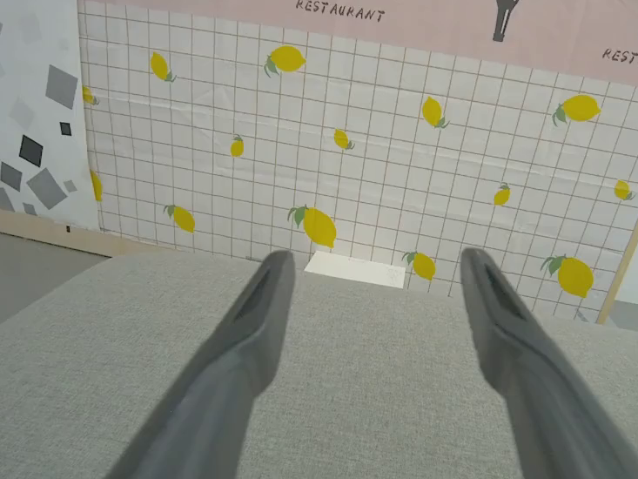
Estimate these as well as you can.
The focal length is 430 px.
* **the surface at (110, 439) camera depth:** 27 centimetres.
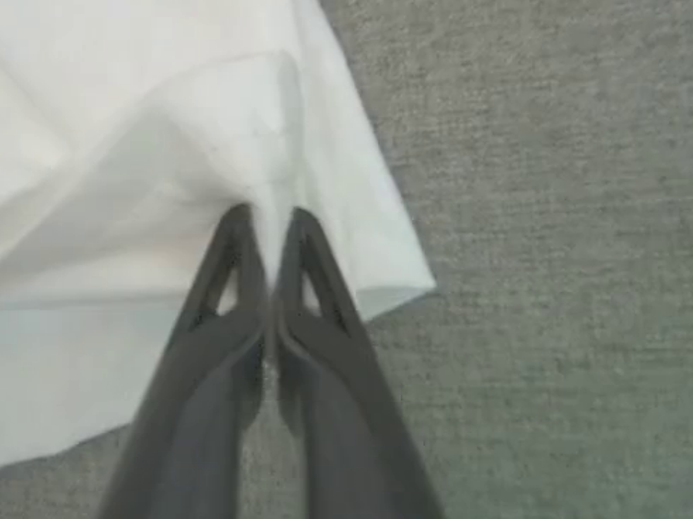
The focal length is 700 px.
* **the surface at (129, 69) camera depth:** 12 centimetres.
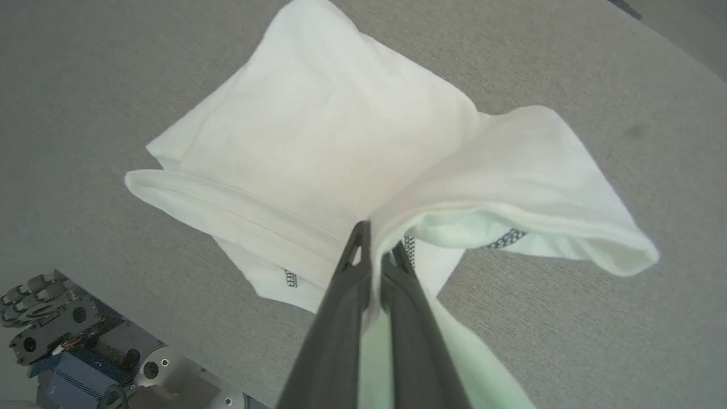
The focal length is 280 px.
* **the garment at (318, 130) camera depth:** 21 centimetres.
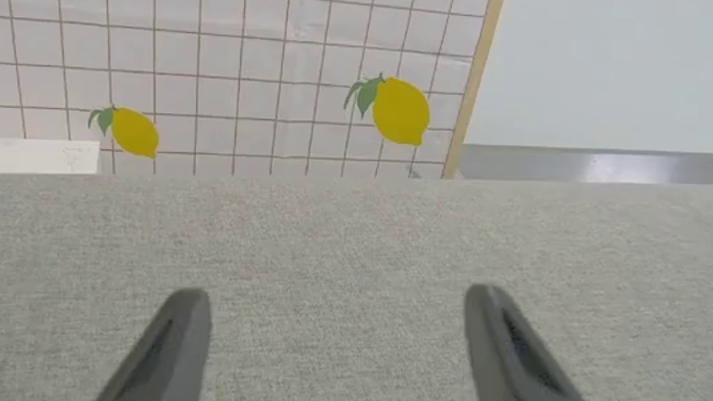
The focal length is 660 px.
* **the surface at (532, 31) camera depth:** 108 centimetres.
